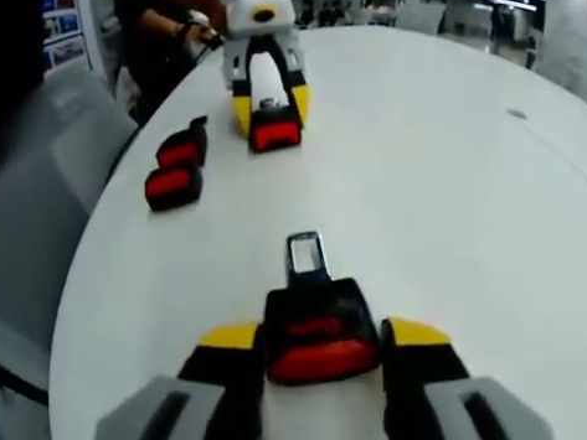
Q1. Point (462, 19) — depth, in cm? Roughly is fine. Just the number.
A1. 316

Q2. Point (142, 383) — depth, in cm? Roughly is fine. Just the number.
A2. 11

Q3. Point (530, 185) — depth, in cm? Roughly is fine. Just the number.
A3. 18

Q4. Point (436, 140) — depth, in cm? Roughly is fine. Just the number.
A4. 25

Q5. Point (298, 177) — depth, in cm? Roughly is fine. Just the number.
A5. 23

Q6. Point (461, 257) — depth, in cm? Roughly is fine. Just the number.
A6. 15

